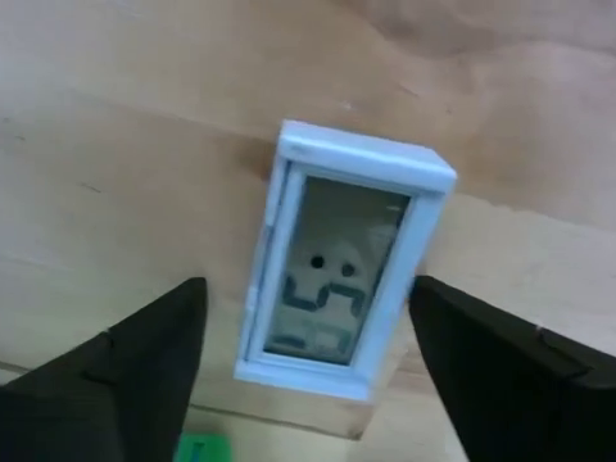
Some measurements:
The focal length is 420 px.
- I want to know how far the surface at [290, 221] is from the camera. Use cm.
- 8.6 cm
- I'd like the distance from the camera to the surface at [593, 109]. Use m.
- 0.093 m
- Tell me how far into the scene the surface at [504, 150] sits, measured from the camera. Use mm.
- 96 mm
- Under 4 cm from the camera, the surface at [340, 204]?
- No
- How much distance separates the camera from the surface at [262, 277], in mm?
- 95 mm
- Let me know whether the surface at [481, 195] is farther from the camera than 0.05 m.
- Yes
